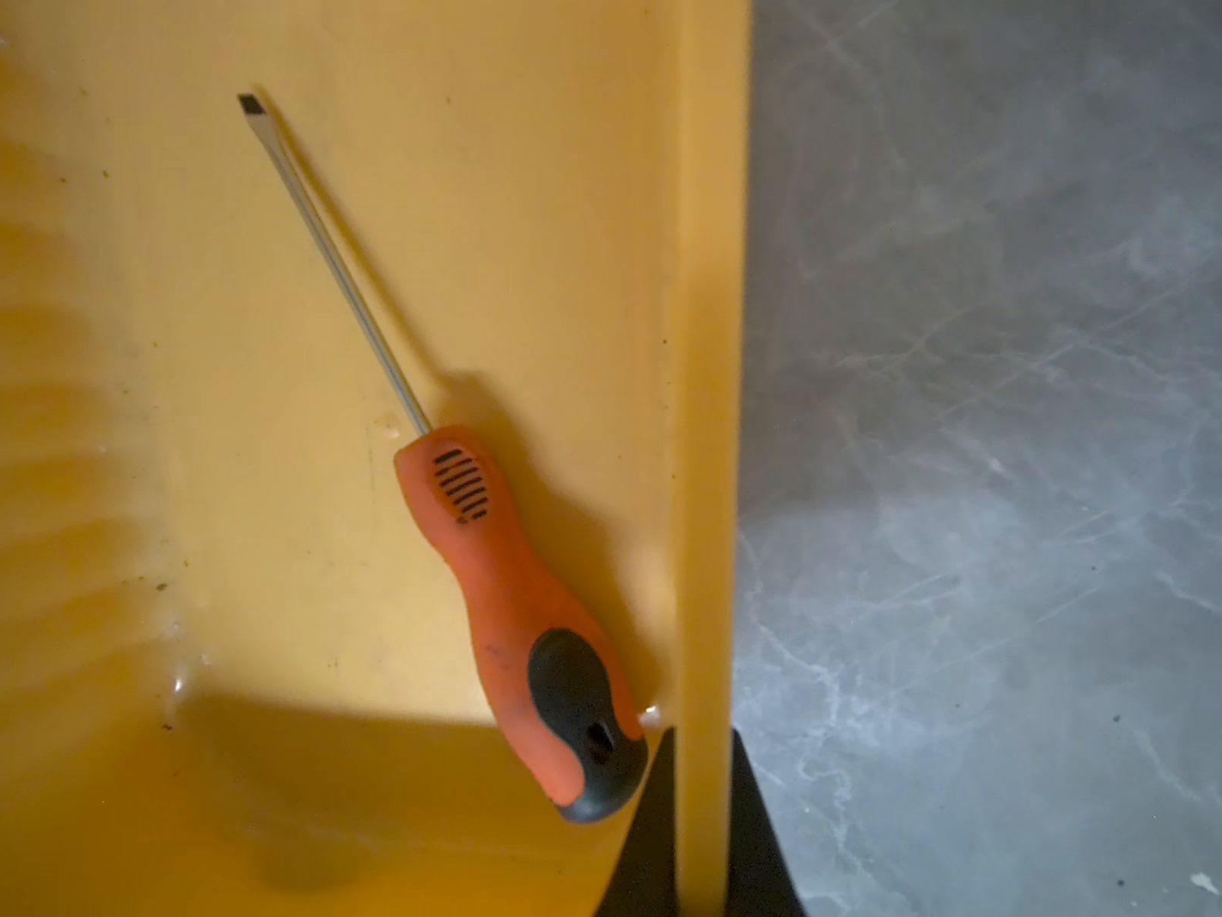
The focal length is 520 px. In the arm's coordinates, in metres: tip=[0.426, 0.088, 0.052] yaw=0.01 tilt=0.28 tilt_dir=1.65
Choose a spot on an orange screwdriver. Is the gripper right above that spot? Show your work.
Orange screwdriver: at (551, 673)
Spot straight below the gripper: (689, 628)
Gap right in the picture ≈ -0.031 m
Gap up in the picture ≈ 0.001 m
Picture right, in the arm's axes = (cos(yaw), sin(yaw)) = (cos(0.01), sin(0.01)) = (1.000, 0.010)
Picture up, in the arm's axes = (-sin(yaw), cos(yaw)) = (-0.010, 1.000)
Move = gap right · picture right + gap up · picture up = -0.031 · (1.000, 0.010) + 0.001 · (-0.010, 1.000) = (-0.031, 0.001) m
New position = tip + move = (0.426, 0.088) + (-0.031, 0.001) = (0.395, 0.089) m
Length of the move = √((-0.031)² + 0.001²) = 0.031 m
Lined up (within 0.02 m)? 0.031 ≥ 0.02, so no
